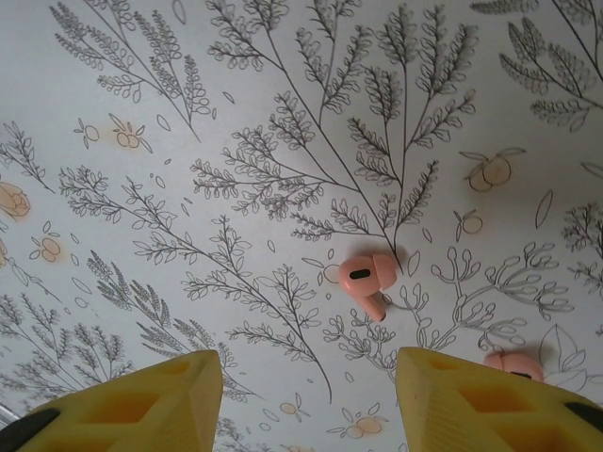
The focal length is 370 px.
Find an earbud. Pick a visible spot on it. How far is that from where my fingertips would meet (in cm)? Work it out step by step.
Where the fingertips would meet: at (308, 365), depth ≈ 9.3 cm
Earbud: at (365, 275), depth ≈ 13.6 cm
Forward = object depth - fingertip depth = 13.6 - 9.3 = 4.3 cm
Right of the fingertips ≈ 2.1 cm
Down from the fingertips ≈ -1.7 cm
Straight-line distance = √(forward² + right² + down²) = √(4.3² + 2.1² + (-1.7)²) = 5.1 cm
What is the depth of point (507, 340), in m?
0.150
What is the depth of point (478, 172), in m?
0.122
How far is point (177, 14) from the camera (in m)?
0.115
